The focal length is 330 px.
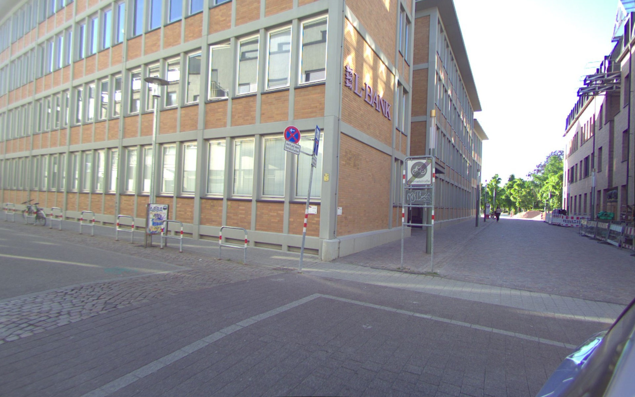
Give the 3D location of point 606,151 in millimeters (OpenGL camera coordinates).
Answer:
(25371, 3587, -28381)

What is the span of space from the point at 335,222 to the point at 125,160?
1035cm

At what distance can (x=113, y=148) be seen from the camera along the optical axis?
14713 mm

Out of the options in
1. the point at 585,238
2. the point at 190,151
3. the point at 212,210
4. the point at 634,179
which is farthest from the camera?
the point at 634,179

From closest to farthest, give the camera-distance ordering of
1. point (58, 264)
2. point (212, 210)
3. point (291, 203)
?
point (58, 264), point (291, 203), point (212, 210)

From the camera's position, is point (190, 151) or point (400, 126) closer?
point (190, 151)

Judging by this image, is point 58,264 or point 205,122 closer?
point 58,264

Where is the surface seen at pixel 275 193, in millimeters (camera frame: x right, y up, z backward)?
(-1133, 46, -10009)

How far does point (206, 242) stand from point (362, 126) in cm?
624

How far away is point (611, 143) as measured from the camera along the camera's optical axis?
89.2 ft

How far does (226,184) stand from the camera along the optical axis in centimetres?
1084

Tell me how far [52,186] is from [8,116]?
29.6 ft

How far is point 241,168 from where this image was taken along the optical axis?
10695mm

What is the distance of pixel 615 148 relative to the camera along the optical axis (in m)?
26.6

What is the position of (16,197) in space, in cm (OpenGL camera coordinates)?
(-1892, -13, -2096)

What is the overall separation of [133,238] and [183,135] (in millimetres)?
3879

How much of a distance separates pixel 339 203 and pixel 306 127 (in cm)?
229

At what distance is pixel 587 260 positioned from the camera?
9.92 metres

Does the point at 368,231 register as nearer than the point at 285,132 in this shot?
No

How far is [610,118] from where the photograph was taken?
2799cm

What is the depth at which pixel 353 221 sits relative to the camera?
10.2 meters

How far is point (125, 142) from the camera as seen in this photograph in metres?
13.9

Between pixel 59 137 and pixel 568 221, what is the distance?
42.4 metres
